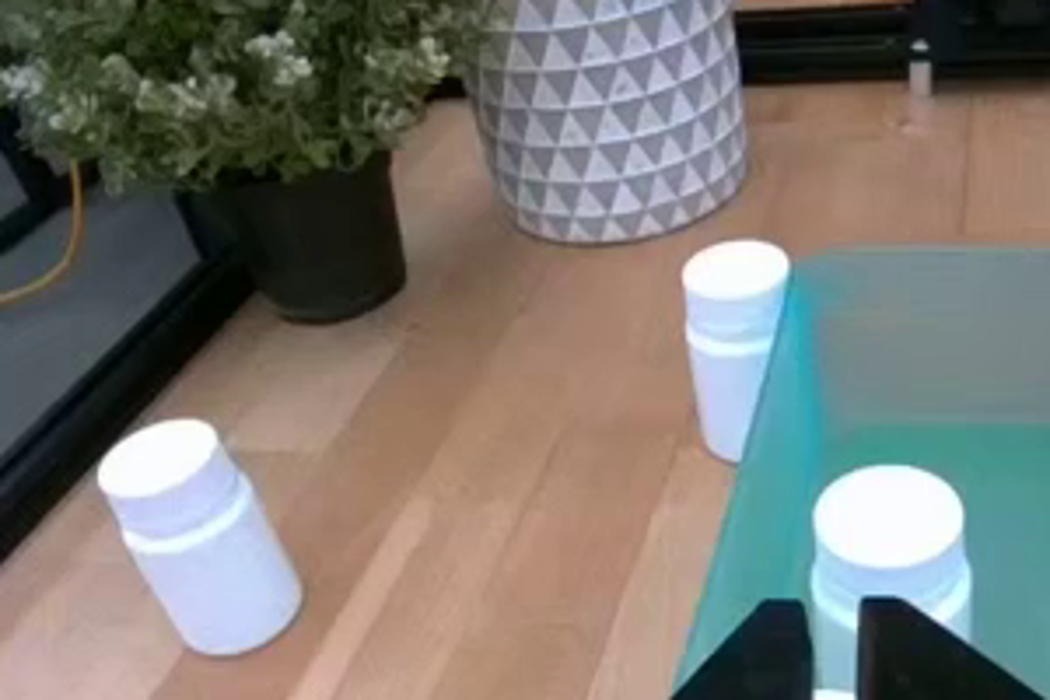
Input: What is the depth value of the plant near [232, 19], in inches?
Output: 15.7
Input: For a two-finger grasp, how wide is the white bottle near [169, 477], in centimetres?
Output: 3.9
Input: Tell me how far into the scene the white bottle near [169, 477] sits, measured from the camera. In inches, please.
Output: 13.2
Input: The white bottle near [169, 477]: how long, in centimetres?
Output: 7.8
